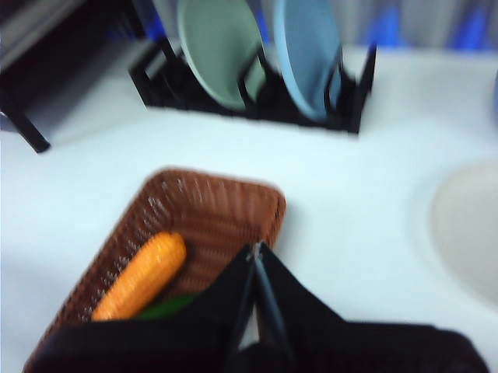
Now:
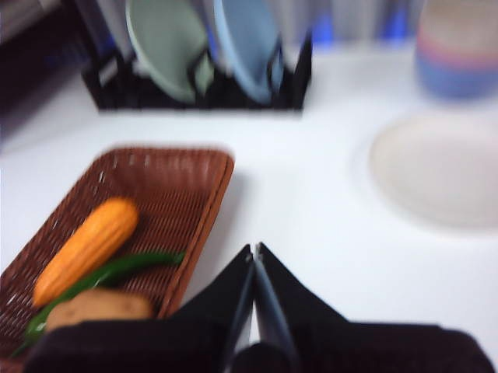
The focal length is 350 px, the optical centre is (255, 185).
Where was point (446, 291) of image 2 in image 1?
out of view
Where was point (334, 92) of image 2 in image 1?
[395, 110]
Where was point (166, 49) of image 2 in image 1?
[218, 52]
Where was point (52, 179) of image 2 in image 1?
[101, 183]
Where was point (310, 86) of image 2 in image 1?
[369, 100]
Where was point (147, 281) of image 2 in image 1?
hidden
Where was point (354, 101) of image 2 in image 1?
[416, 124]
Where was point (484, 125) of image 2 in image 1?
out of view
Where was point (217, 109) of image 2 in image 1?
[266, 119]
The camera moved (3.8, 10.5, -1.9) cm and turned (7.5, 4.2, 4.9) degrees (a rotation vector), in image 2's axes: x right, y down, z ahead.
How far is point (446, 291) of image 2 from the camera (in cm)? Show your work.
In image 1: out of view, so can't triangulate
Depth by eye: about 34.3 cm
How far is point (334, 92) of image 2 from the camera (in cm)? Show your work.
In image 1: (395, 110)
Lens distortion: small
Without the rotation = (395, 110) rotated by (-7.5, -4.2, -4.9) degrees = (359, 148)
Disparity in y = 148 - 92 = 56 px
Pixels from centre = 148 - 185 = -37 px
Depth = (focal length * move down - pixels from centre * move ahead) / disparity = (350 * 10.5 - (-37) * (-1.9)) / 56 = (3675 - 70.3) / 56 = 3604.7 / 56 = 64.4 cm
